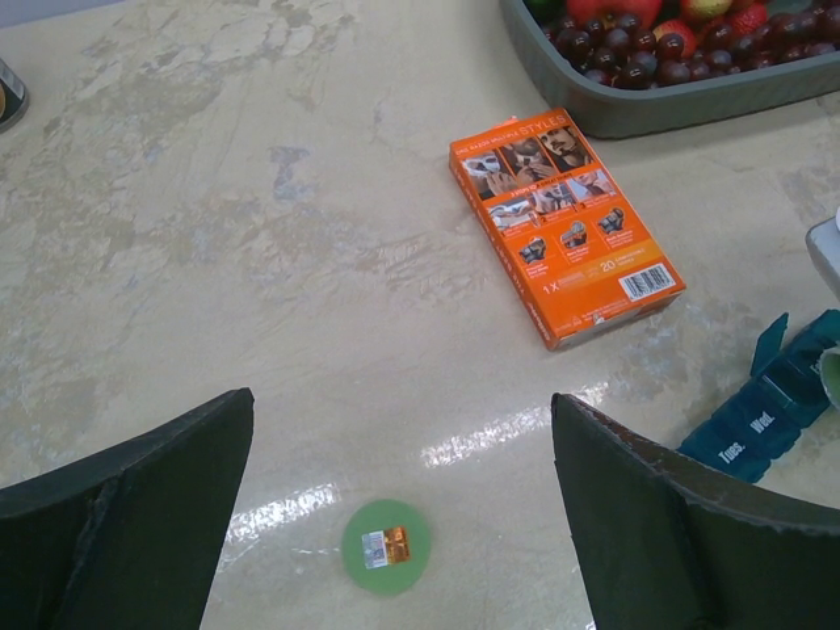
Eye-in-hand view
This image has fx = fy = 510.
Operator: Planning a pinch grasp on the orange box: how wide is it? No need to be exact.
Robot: 4 inches
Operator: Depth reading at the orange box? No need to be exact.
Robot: 14 inches
